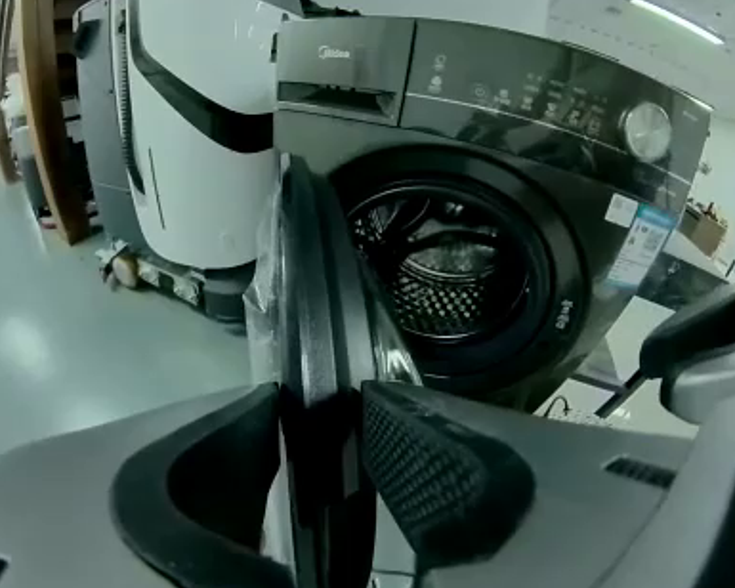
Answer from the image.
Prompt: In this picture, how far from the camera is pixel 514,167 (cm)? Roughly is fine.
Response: 32

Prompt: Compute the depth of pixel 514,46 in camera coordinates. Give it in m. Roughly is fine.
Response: 0.25

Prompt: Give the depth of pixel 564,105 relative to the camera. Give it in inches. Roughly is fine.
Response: 10

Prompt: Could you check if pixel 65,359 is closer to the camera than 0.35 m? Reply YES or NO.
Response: NO

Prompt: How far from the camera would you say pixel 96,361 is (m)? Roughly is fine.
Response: 0.78

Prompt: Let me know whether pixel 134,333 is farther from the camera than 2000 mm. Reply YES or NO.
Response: NO

